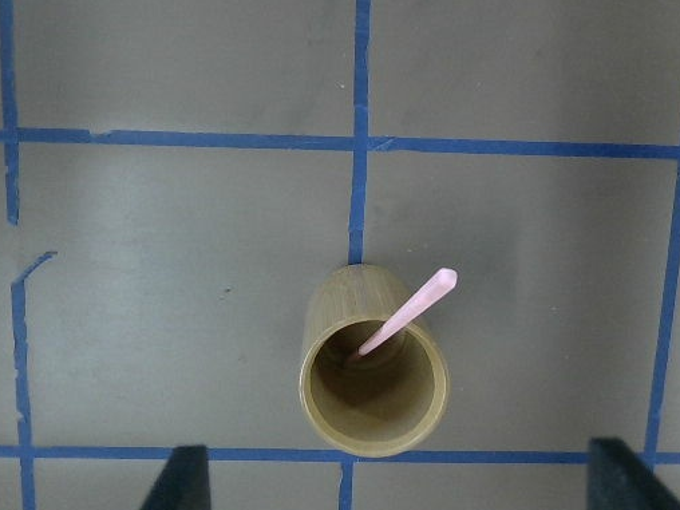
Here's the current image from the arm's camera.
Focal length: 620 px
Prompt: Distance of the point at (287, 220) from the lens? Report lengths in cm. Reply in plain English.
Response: The range from the camera to the point at (287, 220) is 44.8 cm.

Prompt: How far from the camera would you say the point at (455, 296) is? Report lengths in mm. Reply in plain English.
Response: Looking through the camera, the point at (455, 296) is about 462 mm away.

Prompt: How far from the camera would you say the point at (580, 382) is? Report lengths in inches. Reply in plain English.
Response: The camera sees the point at (580, 382) at a depth of 18.8 in.

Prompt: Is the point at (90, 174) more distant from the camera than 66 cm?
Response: No

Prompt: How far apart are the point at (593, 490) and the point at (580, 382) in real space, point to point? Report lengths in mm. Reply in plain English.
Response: From the point at (593, 490) to the point at (580, 382) it is 359 mm.

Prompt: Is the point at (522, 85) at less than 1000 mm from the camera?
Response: Yes

